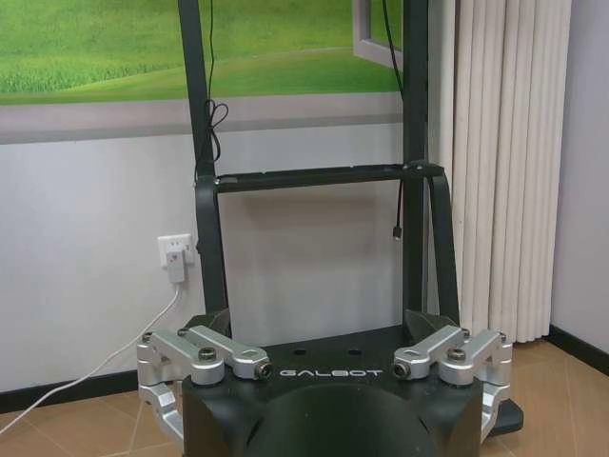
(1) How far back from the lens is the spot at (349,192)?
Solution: About 1068mm.
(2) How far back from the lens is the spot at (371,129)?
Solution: About 1041mm.
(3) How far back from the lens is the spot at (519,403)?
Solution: About 909mm.
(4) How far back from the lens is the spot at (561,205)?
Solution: About 1068mm.
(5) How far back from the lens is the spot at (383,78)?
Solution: About 1015mm.
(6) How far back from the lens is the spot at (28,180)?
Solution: About 879mm.
